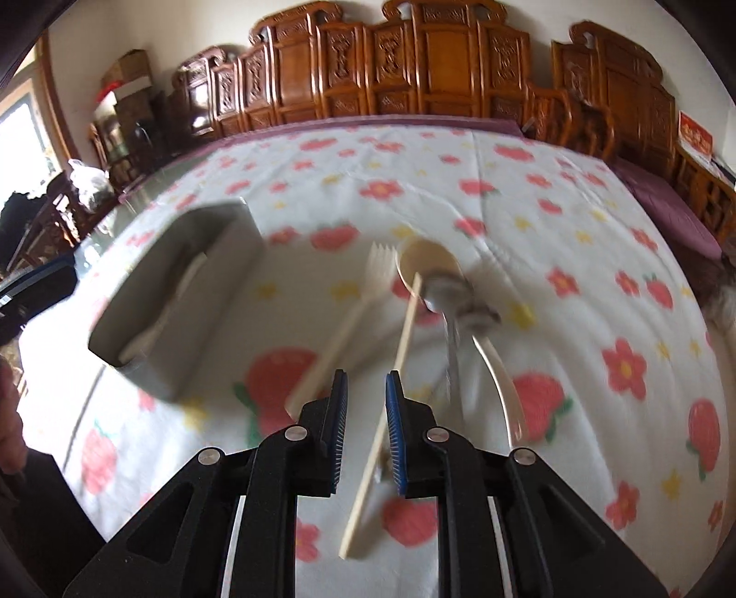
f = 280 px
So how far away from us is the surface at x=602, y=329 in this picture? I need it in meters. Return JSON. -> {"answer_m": 0.18}
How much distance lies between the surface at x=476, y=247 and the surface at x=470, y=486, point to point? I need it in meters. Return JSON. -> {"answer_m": 0.23}
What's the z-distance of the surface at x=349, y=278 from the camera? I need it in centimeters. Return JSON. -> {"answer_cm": 24}
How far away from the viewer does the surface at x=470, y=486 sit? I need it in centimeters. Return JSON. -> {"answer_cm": 6}
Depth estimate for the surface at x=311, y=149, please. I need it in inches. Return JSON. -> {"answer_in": 19}
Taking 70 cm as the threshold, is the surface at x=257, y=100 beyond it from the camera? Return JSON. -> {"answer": true}
